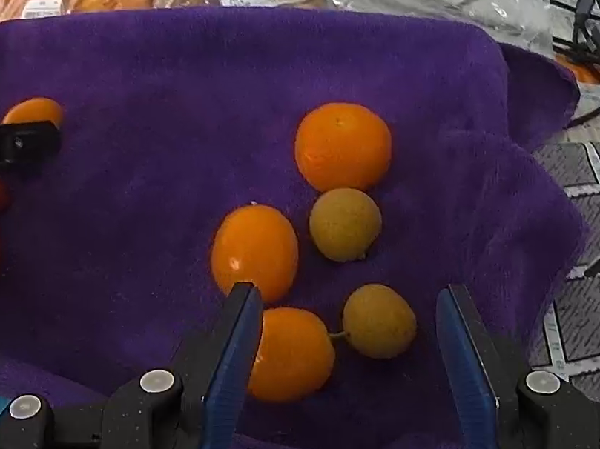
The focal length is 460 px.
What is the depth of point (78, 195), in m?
0.20
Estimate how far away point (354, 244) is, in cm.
16.3
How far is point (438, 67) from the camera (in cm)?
21.9
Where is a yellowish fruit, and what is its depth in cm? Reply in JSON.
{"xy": [379, 324], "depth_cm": 14.0}
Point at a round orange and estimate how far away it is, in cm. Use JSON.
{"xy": [342, 140], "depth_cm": 17.7}
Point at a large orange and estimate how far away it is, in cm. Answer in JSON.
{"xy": [293, 364], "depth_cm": 12.8}
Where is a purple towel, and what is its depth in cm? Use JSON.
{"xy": [185, 107], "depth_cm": 23.1}
